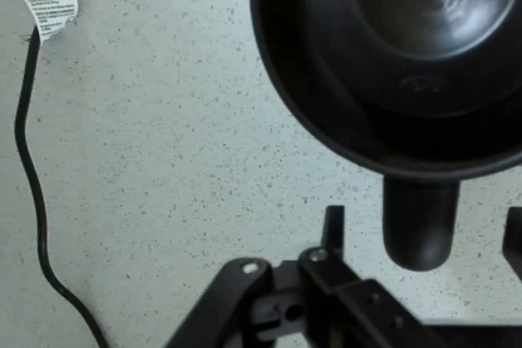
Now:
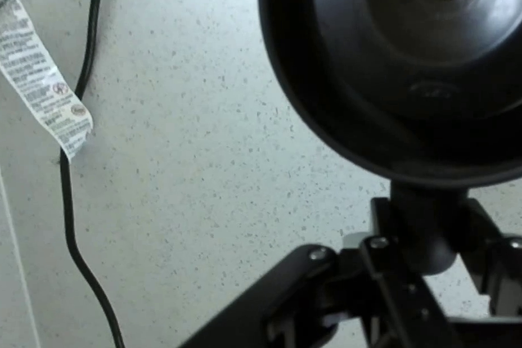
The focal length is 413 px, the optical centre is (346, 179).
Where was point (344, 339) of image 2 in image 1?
hidden
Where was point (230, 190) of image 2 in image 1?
[206, 126]
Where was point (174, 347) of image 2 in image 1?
[100, 264]
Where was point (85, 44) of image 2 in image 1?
out of view
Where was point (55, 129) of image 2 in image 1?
[34, 4]
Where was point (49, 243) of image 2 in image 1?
out of view
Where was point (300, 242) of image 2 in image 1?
[261, 197]
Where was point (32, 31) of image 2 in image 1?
out of view
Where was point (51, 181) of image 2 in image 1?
[12, 58]
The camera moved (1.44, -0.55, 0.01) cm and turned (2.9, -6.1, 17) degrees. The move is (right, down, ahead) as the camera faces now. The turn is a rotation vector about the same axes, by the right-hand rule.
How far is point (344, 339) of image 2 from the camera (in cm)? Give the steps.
Same point in image 1: hidden, so can't triangulate
Depth by eye ~ 35.9 cm
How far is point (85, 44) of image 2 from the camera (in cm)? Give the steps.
Same point in image 1: out of view, so can't triangulate
Depth by eye ~ 37.6 cm
